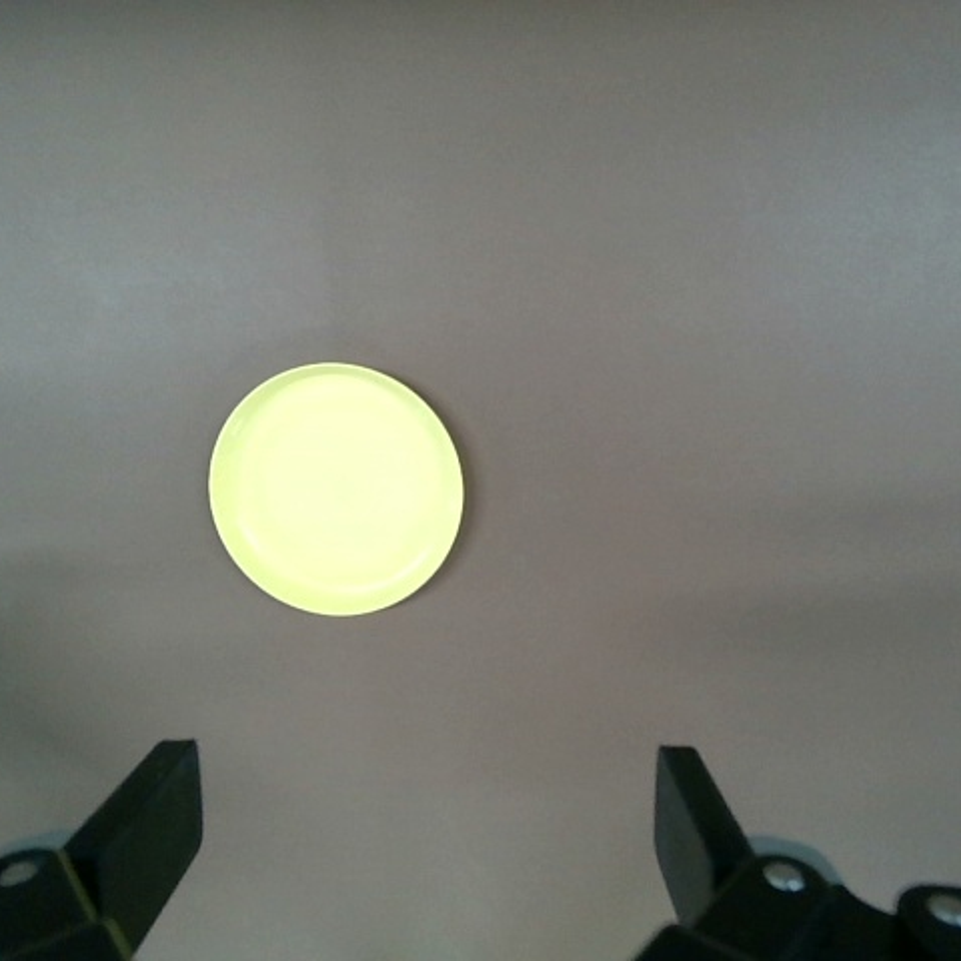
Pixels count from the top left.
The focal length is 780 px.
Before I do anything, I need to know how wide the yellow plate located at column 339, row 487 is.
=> 0.185 m
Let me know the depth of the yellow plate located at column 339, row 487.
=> 0.565 m
